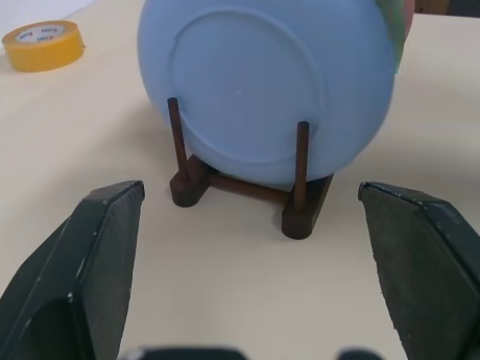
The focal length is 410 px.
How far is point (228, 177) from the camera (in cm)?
33.5
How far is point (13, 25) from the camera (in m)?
0.64
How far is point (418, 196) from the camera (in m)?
0.08
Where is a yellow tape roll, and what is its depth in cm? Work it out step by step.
Pixel: (43, 45)
Edge pixels: (7, 55), (80, 36)
Size in the image = √((80 - 7)² + (55 - 36)²) = 75 px
True size ≈ 9.9 cm
Distance = focal length × true size / size in the image = 410 × 9.9 / 75 = 54.1 cm
